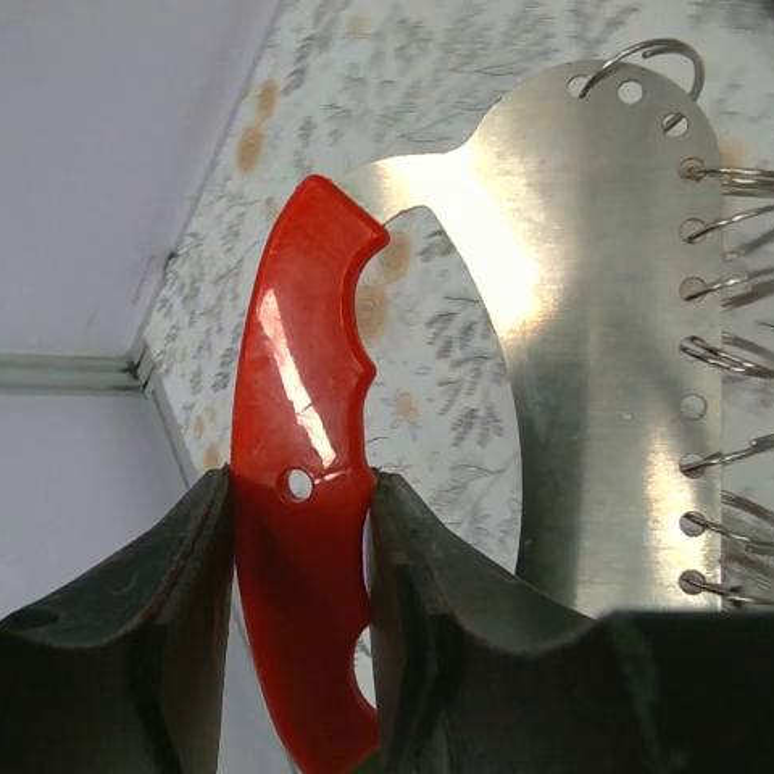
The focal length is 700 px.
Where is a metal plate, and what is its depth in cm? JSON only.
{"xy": [563, 202], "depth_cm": 15.1}
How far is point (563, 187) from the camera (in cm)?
15.1
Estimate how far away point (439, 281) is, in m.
0.384
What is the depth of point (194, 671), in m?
0.083
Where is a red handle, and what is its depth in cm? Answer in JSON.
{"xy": [307, 371], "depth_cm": 12.7}
